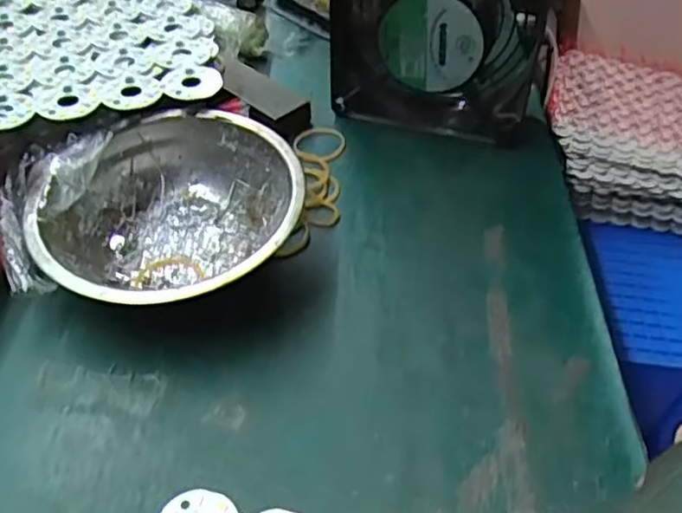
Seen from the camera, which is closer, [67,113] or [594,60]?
[67,113]

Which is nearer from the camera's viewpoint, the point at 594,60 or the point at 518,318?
the point at 518,318

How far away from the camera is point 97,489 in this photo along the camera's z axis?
10.16 inches

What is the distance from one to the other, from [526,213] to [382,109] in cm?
12.0

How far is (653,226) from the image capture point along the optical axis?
1.060 meters

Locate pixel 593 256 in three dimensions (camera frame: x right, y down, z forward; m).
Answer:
(0.377, -0.001, 1.009)

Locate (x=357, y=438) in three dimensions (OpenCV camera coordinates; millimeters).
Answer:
(7, 75, 278)

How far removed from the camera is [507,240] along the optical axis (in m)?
0.355

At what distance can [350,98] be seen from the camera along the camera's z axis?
42.5 centimetres

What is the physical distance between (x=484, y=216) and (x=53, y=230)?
22.0 centimetres

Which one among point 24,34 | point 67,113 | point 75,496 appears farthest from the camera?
point 24,34

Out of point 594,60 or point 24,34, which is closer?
point 24,34

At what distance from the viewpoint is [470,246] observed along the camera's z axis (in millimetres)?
353

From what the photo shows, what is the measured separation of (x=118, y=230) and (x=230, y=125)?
8.1 cm

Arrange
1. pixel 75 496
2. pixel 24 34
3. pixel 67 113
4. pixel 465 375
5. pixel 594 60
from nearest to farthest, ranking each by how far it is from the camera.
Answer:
pixel 75 496, pixel 465 375, pixel 67 113, pixel 24 34, pixel 594 60

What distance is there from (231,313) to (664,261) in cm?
88.9

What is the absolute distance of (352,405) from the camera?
0.944 feet

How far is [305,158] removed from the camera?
1.320ft

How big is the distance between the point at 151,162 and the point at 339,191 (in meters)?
0.104

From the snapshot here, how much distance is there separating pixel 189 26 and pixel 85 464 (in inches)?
9.89

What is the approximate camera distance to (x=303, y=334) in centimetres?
31.3

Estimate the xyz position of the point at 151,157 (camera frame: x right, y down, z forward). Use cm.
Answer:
(-10.2, -5.3, 36.4)

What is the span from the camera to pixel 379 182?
0.389m
